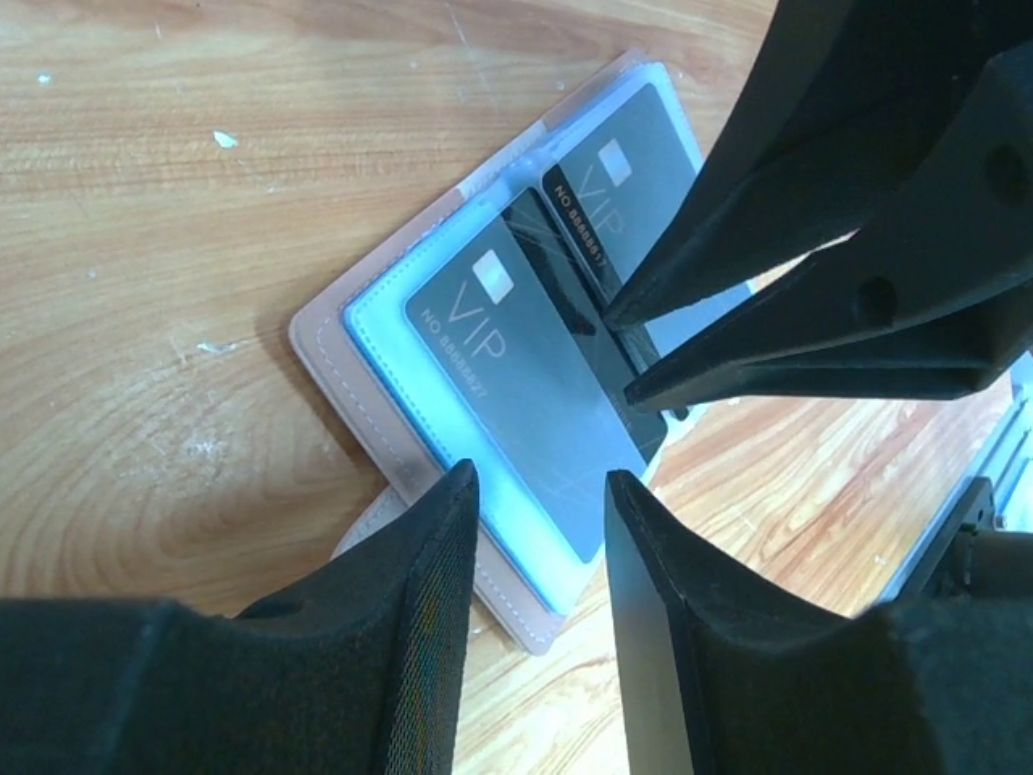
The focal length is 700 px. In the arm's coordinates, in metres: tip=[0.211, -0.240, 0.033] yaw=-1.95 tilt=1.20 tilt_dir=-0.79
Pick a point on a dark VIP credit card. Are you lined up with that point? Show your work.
Dark VIP credit card: at (502, 315)
Spot straight below the gripper: (462, 482)
Gap right in the picture ≈ 0.001 m
Gap up in the picture ≈ 0.039 m
Picture right, in the arm's axes = (cos(yaw), sin(yaw)) = (cos(-1.95), sin(-1.95)) = (-0.370, -0.929)
Picture up, in the arm's axes = (-sin(yaw), cos(yaw)) = (0.929, -0.370)
Move = gap right * picture right + gap up * picture up = 0.001 * (-0.370, -0.929) + 0.039 * (0.929, -0.370) = (0.036, -0.015) m
New position = tip + move = (0.211, -0.240) + (0.036, -0.015) = (0.247, -0.255) m
Length of the move = sqrt(0.036^2 + (-0.015)^2) = 0.039 m
Lined up (within 0.02 m)? 0.039 >= 0.02, so no
